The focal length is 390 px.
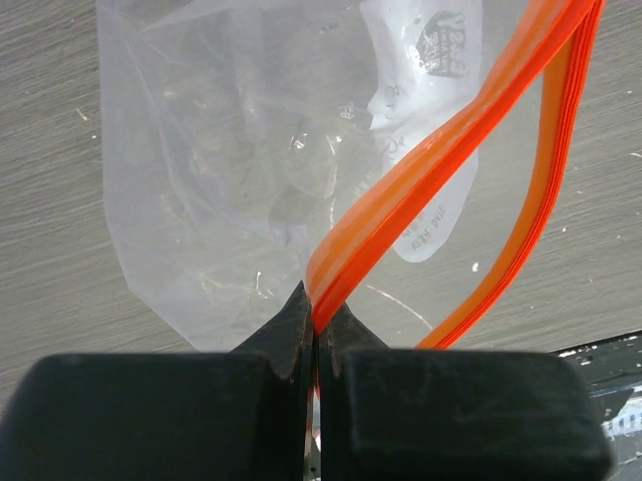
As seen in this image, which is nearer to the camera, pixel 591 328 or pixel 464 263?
pixel 464 263

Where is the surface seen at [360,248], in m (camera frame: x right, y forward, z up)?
(0.011, 0.110, -0.002)

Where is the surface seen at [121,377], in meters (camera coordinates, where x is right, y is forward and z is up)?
(-0.017, 0.033, -0.012)

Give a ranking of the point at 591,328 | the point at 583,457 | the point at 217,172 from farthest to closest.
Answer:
the point at 591,328, the point at 217,172, the point at 583,457

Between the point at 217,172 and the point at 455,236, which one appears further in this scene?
the point at 455,236

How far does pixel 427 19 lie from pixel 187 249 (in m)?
0.259

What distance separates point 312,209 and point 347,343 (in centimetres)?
24.2

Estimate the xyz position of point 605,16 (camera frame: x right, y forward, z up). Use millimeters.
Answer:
(200, 274, 159)

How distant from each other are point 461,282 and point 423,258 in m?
0.047

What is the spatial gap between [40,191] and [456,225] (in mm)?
348

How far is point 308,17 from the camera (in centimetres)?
27.2

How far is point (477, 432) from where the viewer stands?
0.030m

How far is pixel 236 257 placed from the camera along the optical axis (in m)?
0.344

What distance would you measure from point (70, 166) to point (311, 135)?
0.196 metres

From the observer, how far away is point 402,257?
1.126ft

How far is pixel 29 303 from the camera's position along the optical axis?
0.363m

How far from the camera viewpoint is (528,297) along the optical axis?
0.361 metres

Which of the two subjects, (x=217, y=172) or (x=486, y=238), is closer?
(x=217, y=172)

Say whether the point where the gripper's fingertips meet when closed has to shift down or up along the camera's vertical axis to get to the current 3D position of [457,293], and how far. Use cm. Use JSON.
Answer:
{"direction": "down", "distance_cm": 3.0}

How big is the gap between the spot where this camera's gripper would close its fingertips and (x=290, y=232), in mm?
185

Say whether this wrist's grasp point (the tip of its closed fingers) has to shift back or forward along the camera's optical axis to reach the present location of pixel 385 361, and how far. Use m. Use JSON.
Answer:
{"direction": "back", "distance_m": 0.115}

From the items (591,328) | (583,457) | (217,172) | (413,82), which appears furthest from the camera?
(591,328)

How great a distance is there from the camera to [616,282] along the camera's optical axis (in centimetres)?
35.5

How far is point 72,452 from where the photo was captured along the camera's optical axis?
30mm

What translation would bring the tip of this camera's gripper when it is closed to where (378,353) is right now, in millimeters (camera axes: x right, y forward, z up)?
(7, -114, 7)

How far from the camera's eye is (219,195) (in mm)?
321

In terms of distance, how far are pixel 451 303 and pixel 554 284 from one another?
0.094 meters
